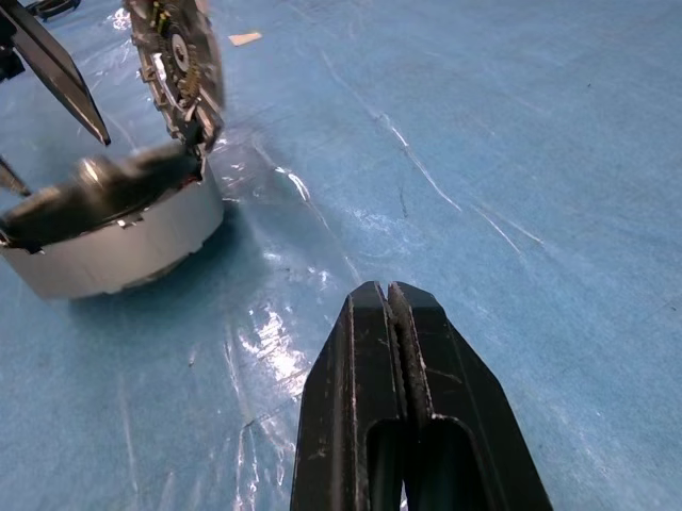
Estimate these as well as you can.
Could you tell me how far apart the point at (90,369) and the point at (640,446) really are? (Unit: inches) 8
does the camera sit more than 10 inches from the point at (320,42) Yes.
Let me know the depth of the point at (386,106). (Unit: inches) 10
Depth reading at the point at (529,411)? (Unit: inches) 5
How far does the point at (90,369) lie from the point of view of this shot? (Unit: inches) 7
Relative to the camera, is the point at (339,277) farther off than the point at (261,161)? No.
